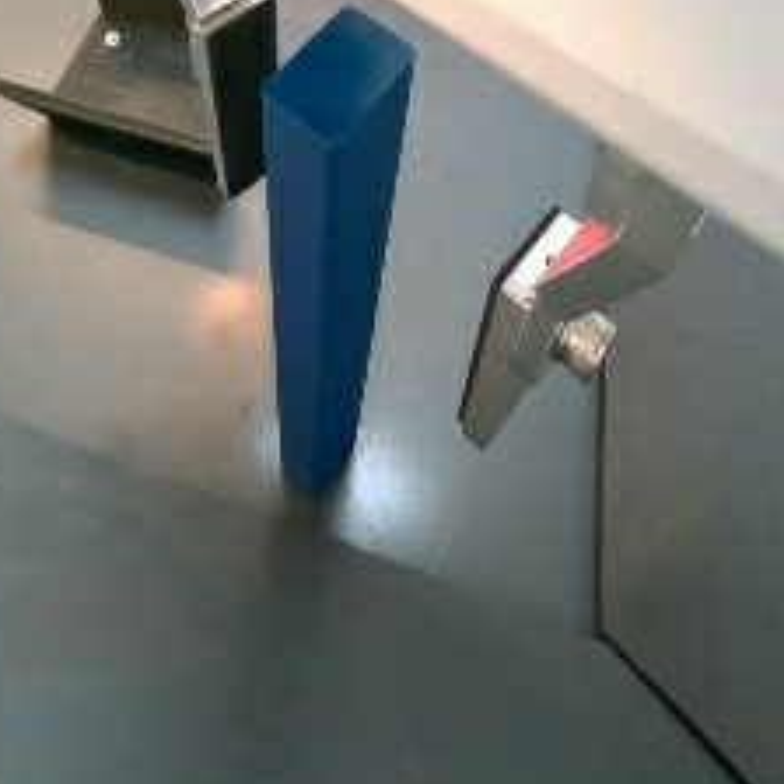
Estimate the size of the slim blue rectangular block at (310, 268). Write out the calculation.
Real size ~ 14.3 cm
Endpoints: (283, 462), (348, 8)
Size in the image = sqrt((348 - 283)**2 + (462 - 8)**2) = 459 px
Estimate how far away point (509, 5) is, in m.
0.071
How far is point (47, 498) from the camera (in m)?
0.198
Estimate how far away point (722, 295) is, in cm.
23.2
